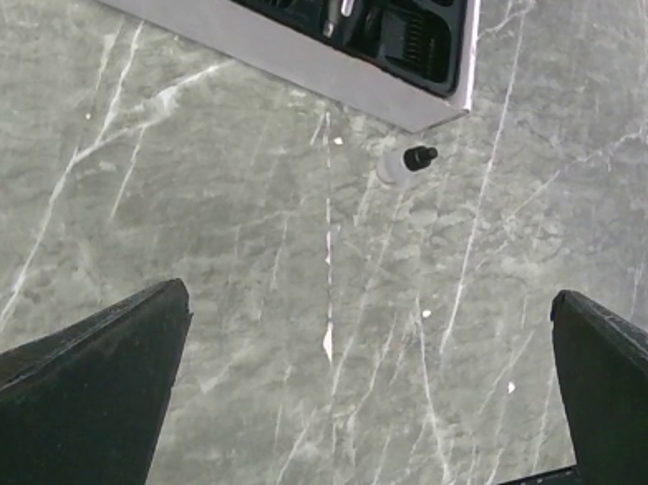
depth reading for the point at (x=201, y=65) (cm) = 40.9
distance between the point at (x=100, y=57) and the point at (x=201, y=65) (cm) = 6.0
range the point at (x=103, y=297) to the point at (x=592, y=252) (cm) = 44.3
